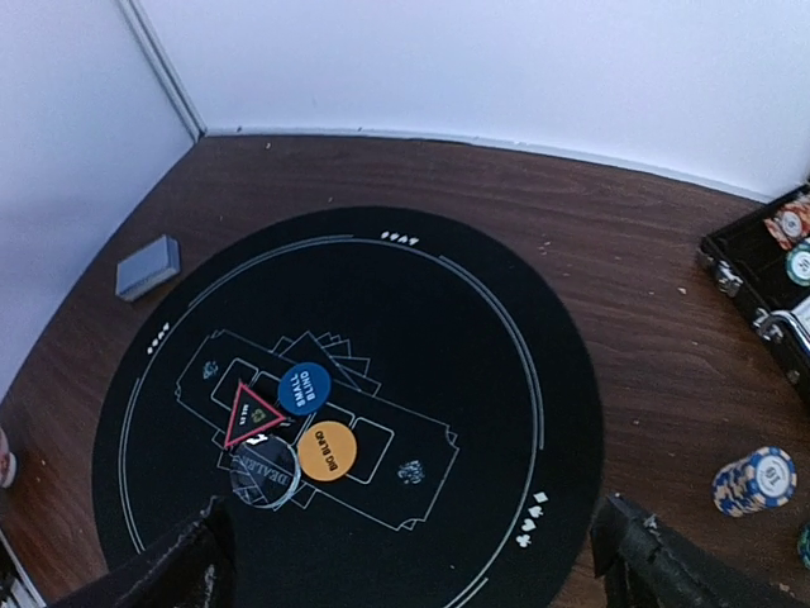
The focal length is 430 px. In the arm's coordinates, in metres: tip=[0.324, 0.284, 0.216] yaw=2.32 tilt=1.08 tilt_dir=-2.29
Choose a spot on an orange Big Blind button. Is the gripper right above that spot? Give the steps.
Orange Big Blind button: pixel (327, 446)
Spot straight below the gripper: (475, 563)
Gap right in the picture ≈ -0.107 m
Gap up in the picture ≈ 0.092 m
Picture right, in the arm's axes = (cos(yaw), sin(yaw)) = (cos(2.32), sin(2.32)) = (-0.681, 0.732)
Picture up, in the arm's axes = (-sin(yaw), cos(yaw)) = (-0.732, -0.681)
Move = gap right · picture right + gap up · picture up = -0.107 · (-0.681, 0.732) + 0.092 · (-0.732, -0.681) = (0.006, -0.141) m
Goal = tip + move = (0.324, 0.284) + (0.006, -0.141) = (0.330, 0.143) m
Length of the move = √(0.006² + (-0.141)²) = 0.141 m
Lined up (within 0.02 m)? 0.141 ≥ 0.02, so no
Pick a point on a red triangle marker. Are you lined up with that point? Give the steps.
Red triangle marker: pixel (255, 414)
Spot straight below the gripper: (475, 563)
Gap right in the picture ≈ -0.174 m
Gap up in the picture ≈ 0.118 m
Picture right, in the arm's axes = (cos(yaw), sin(yaw)) = (cos(2.32), sin(2.32)) = (-0.681, 0.732)
Picture up, in the arm's axes = (-sin(yaw), cos(yaw)) = (-0.732, -0.681)
Move = gap right · picture right + gap up · picture up = -0.174 · (-0.681, 0.732) + 0.118 · (-0.732, -0.681) = (0.032, -0.208) m
Goal = tip + move = (0.324, 0.284) + (0.032, -0.208) = (0.356, 0.076) m
Length of the move = √(0.032² + (-0.208)²) = 0.210 m
Lined up (within 0.02 m)? 0.210 ≥ 0.02, so no
